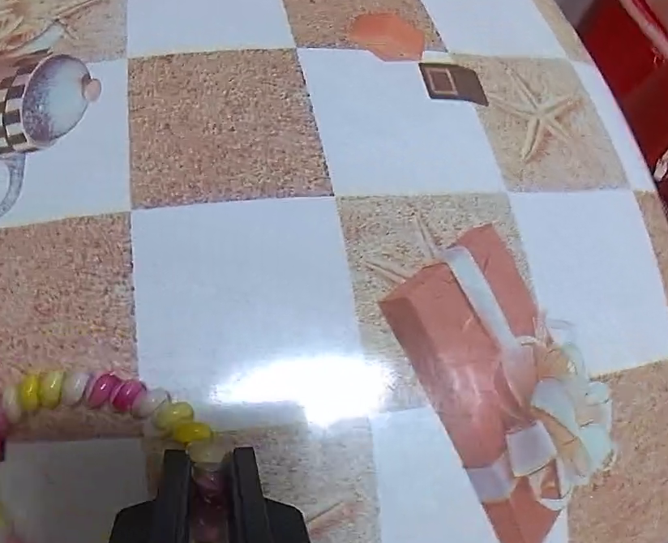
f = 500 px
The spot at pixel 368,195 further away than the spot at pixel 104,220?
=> Yes.
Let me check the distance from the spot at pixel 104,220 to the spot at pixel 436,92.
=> That's roughly 129 mm.
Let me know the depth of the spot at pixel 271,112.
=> Depth: 164 mm.
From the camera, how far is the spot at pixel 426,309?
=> Approximately 150 mm.
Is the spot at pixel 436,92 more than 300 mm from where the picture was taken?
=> No.
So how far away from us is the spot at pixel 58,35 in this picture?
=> 162 mm or so.
